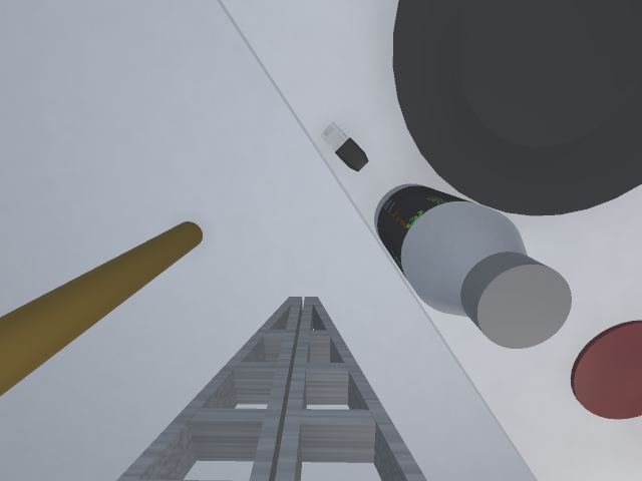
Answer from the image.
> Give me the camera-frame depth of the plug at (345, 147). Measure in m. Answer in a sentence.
The image puts the plug at (345, 147) at a depth of 0.215 m.
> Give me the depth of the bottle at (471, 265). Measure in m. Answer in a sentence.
The image puts the bottle at (471, 265) at a depth of 0.118 m.
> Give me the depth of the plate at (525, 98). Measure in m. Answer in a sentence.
The image puts the plate at (525, 98) at a depth of 0.215 m.
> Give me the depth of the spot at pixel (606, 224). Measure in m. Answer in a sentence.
The image puts the spot at pixel (606, 224) at a depth of 0.242 m.
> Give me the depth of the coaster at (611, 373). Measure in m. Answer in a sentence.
The image puts the coaster at (611, 373) at a depth of 0.272 m.
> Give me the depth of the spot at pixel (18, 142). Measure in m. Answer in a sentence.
The image puts the spot at pixel (18, 142) at a depth of 1.015 m.
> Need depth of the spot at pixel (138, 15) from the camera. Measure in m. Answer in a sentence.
Measured from the camera, the spot at pixel (138, 15) is 0.922 m away.
